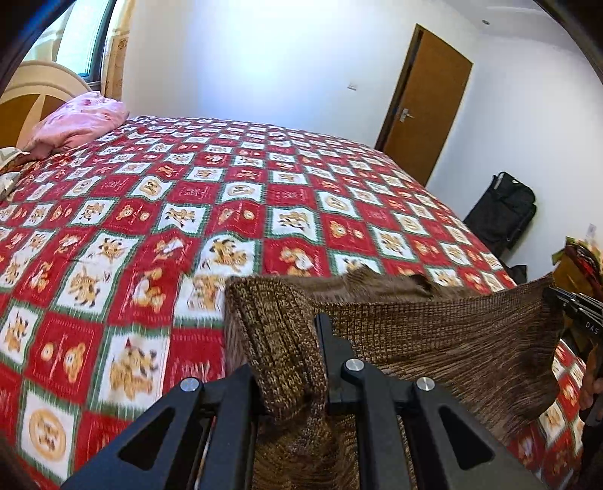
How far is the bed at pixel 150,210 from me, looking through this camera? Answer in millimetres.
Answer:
Maybe 327 mm.
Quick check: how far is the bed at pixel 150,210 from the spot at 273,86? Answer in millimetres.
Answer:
About 1928 mm.
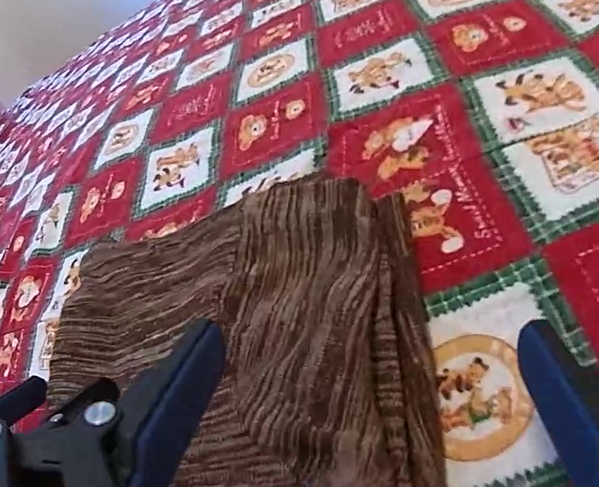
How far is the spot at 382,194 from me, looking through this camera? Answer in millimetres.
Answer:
Maybe 236 mm.
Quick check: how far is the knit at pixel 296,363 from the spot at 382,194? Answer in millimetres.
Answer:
About 113 mm.
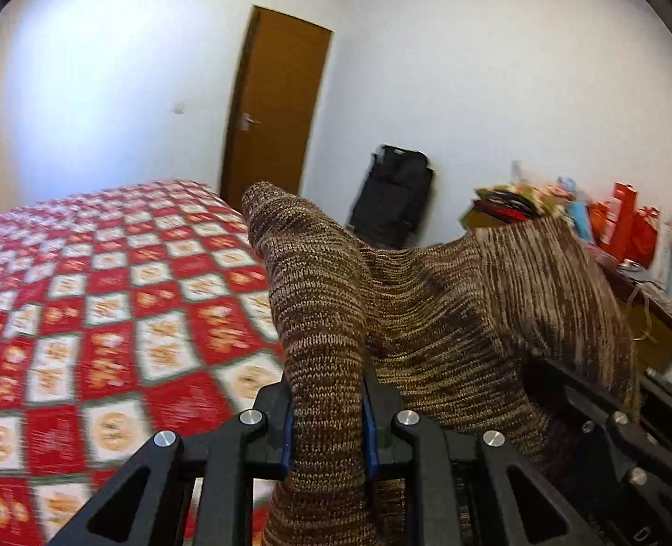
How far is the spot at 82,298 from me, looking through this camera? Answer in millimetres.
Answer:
Maybe 371 mm.
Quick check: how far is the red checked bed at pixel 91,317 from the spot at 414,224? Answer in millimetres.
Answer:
About 1865 mm.
